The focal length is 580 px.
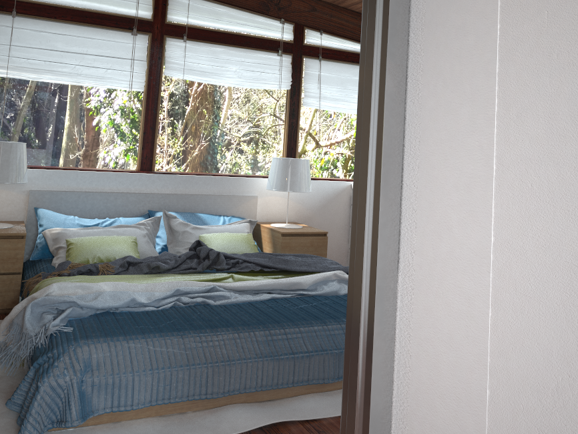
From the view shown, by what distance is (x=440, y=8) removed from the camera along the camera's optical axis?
0.99 meters

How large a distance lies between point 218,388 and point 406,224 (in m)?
1.88

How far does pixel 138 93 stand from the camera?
4.90 meters

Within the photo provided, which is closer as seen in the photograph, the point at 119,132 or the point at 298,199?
the point at 119,132

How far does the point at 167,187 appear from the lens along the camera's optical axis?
498cm

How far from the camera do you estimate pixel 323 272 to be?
152 inches

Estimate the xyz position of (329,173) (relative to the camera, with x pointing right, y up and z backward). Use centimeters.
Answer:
(40, 42, -581)

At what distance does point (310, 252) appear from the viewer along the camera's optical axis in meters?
4.93

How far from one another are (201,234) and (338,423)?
6.86ft

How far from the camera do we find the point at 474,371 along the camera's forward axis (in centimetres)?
95

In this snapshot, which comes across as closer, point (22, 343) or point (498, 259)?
point (498, 259)

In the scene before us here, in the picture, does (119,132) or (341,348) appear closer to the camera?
(341,348)

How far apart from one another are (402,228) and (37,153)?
4192 millimetres

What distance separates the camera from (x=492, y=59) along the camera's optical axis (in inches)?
34.8

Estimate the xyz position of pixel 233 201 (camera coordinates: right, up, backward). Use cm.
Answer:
(-49, 14, -521)

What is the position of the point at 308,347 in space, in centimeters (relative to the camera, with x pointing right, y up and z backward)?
(9, -61, -298)

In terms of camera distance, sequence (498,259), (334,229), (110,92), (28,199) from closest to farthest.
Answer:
1. (498,259)
2. (28,199)
3. (110,92)
4. (334,229)

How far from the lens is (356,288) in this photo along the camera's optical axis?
114 cm

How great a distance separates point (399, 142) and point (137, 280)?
104 inches

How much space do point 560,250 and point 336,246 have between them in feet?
16.3

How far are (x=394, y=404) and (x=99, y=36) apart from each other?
4342 mm

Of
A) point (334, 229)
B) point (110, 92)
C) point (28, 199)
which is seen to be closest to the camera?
point (28, 199)

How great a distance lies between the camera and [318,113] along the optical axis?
567cm
